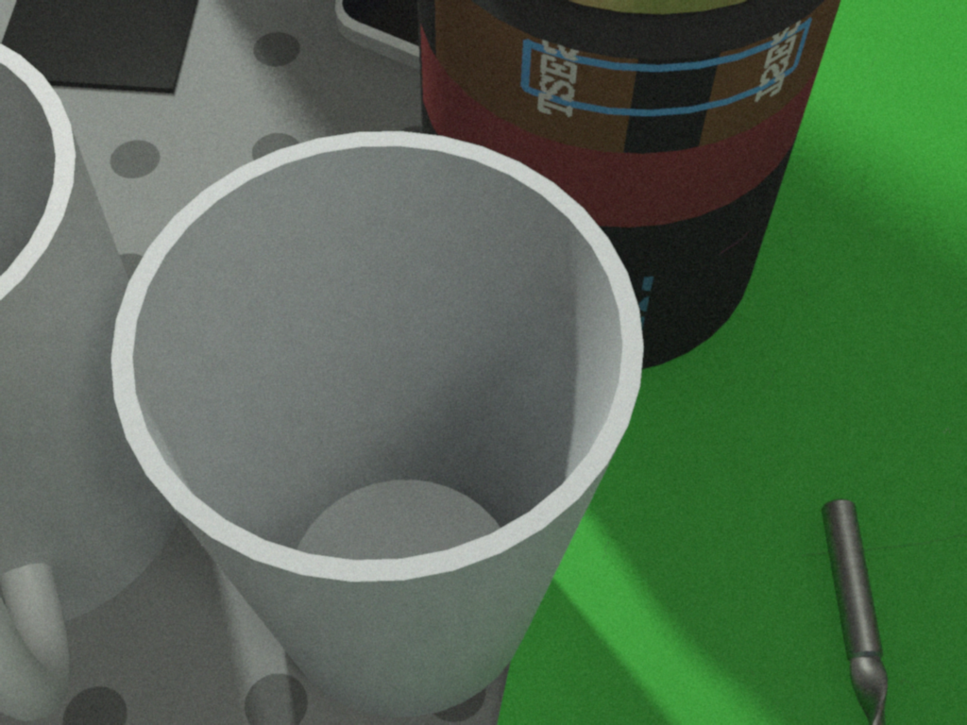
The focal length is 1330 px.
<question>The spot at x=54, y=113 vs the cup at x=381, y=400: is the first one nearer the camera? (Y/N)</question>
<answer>Y</answer>
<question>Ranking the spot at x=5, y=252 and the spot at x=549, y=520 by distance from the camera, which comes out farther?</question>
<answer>spot at x=5, y=252</answer>
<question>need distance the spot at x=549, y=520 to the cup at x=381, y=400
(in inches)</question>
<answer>3.7</answer>
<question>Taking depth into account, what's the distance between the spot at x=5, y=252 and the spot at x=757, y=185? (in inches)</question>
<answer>6.1</answer>
